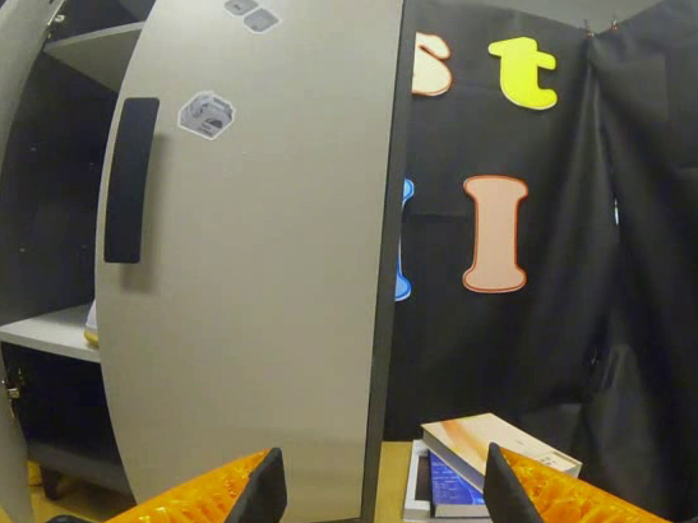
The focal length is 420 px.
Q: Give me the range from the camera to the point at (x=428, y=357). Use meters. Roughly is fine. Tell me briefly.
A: The point at (x=428, y=357) sits 0.95 m from the camera.
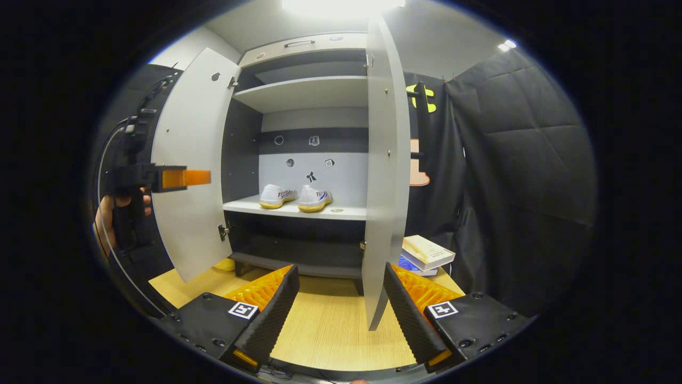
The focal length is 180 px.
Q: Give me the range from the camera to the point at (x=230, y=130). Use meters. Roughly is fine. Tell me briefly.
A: The point at (x=230, y=130) sits 0.47 m from the camera.
